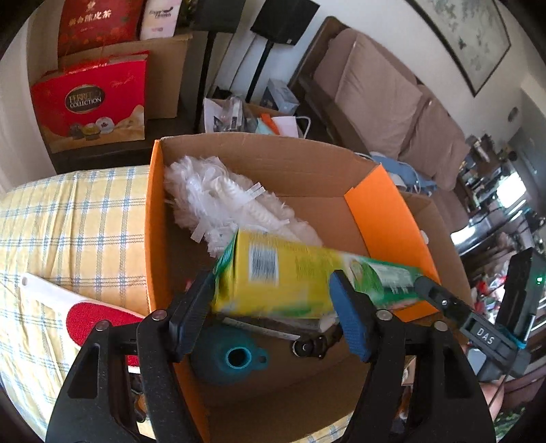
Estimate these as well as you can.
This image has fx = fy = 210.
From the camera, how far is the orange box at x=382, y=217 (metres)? 0.283
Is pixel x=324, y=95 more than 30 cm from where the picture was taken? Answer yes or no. yes
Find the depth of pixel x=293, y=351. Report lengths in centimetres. 18.8
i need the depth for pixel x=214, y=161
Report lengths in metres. 0.188
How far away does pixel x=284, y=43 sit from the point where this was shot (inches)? 22.4
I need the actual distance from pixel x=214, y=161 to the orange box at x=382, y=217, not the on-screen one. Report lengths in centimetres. 24.4
